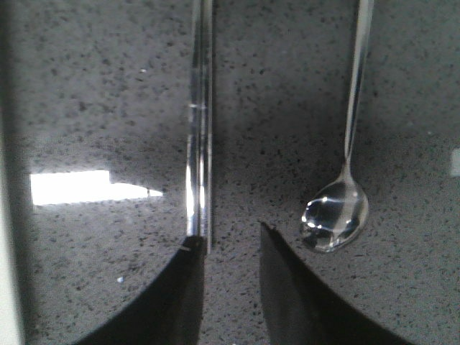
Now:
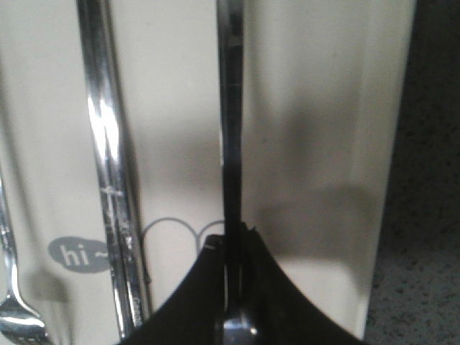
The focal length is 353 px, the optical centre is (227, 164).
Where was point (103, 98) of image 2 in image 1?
out of view
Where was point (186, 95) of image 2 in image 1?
out of view
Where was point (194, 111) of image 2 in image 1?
out of view
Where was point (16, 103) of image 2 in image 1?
out of view
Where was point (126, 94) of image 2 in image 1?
out of view
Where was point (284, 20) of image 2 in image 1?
out of view
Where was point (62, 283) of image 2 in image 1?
out of view
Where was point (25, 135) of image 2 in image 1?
out of view
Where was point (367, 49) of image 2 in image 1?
out of view
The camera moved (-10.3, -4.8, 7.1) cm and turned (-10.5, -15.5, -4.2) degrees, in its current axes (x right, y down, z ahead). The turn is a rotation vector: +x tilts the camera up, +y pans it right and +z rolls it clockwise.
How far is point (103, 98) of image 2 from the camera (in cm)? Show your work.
Same point in image 1: out of view, so can't triangulate
Depth ≈ 12.4 cm
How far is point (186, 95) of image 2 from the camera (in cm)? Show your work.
Same point in image 1: out of view, so can't triangulate
Depth ≈ 11.9 cm
